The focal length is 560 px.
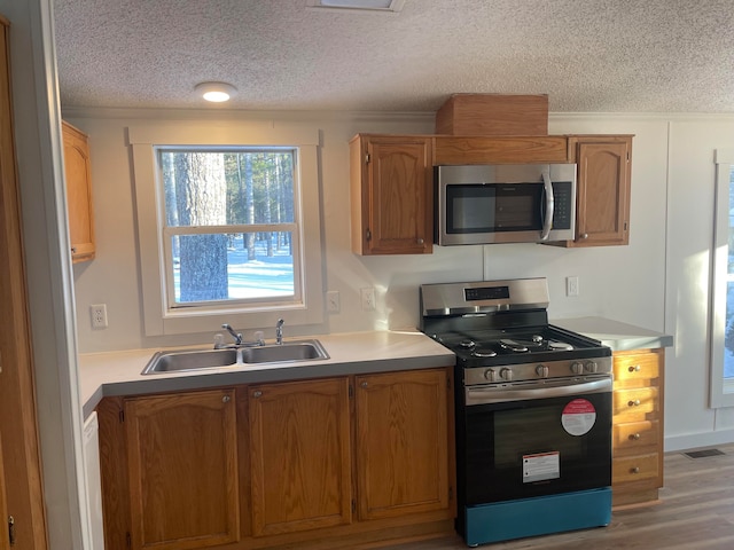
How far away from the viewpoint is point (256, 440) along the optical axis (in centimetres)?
241

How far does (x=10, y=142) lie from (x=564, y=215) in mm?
2443

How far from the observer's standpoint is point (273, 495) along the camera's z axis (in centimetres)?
246

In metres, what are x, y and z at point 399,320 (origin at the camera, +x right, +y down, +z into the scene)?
(0.18, 0.26, 3.15)

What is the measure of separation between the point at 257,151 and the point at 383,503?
1888mm

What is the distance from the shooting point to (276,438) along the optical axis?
2.44m

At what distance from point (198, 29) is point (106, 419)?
5.07 feet

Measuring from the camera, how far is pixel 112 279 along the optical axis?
111 inches

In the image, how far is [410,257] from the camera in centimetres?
312

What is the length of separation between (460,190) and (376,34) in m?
1.05

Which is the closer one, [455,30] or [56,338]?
[56,338]

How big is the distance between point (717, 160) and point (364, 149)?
2283 mm

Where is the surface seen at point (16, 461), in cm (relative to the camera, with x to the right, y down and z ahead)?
(-79, 42, 125)

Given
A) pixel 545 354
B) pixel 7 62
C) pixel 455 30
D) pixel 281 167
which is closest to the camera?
pixel 7 62

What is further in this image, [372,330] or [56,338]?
[372,330]

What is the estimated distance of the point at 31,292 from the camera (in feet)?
4.18

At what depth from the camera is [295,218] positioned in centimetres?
305

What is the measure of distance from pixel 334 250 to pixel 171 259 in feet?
2.80

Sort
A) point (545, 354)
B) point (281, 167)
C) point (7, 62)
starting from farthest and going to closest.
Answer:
point (281, 167), point (545, 354), point (7, 62)

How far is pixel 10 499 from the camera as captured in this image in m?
1.26

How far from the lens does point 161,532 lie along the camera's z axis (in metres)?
2.36

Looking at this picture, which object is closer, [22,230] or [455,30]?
[22,230]

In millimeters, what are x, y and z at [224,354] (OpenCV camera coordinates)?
(-719, 401, 2809)
